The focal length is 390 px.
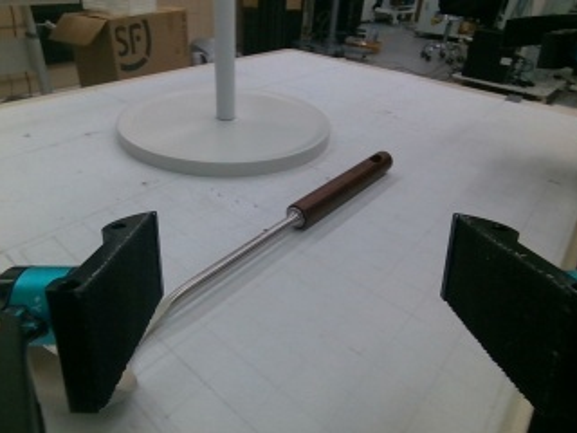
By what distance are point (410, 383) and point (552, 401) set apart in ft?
0.375

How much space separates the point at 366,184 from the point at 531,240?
11.8cm

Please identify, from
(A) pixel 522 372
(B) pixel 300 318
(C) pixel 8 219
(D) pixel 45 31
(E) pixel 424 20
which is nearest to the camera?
(A) pixel 522 372

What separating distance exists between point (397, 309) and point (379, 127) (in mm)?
273

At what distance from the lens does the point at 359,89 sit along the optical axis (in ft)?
1.835

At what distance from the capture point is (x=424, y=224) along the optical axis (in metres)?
0.283

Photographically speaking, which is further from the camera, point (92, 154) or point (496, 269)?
point (92, 154)

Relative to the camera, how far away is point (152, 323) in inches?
7.32

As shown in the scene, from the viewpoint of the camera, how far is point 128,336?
8.1 cm

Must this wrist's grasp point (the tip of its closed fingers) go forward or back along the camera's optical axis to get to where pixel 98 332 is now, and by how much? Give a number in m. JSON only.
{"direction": "back", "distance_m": 0.046}

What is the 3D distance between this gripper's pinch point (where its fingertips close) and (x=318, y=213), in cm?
15.5

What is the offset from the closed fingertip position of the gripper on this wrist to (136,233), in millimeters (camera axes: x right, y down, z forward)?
(-37, -4, -27)

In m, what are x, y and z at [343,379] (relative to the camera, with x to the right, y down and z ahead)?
(0.024, 0.072, 0.173)

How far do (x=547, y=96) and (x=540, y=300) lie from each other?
3484 millimetres

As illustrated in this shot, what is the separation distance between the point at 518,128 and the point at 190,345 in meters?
0.458

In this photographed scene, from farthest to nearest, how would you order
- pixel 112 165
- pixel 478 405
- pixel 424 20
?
pixel 424 20, pixel 112 165, pixel 478 405

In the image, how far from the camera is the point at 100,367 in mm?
69

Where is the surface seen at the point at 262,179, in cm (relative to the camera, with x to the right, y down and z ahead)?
(-2.2, -3.0, 31.8)

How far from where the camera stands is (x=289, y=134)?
1.216 ft

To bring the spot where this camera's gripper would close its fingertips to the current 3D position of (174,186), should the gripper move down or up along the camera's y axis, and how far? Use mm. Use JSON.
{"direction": "up", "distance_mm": 30}

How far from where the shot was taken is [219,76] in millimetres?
365

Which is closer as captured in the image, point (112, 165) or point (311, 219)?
point (311, 219)

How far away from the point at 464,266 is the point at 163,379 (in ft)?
0.427

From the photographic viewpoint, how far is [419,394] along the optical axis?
171mm

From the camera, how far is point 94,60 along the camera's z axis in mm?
1745

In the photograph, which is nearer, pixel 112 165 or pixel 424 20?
pixel 112 165

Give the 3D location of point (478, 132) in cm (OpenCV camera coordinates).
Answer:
(21.1, -9.4, 44.9)
